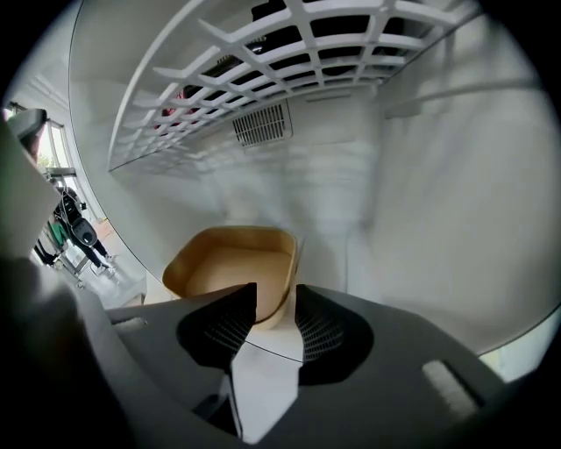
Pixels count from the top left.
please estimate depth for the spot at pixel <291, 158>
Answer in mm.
201

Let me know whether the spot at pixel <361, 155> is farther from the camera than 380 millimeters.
no

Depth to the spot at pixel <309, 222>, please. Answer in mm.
252

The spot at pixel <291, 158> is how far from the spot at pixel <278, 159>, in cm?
2.3

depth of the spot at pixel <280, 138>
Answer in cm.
18.9

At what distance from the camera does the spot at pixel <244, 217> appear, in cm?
31.1

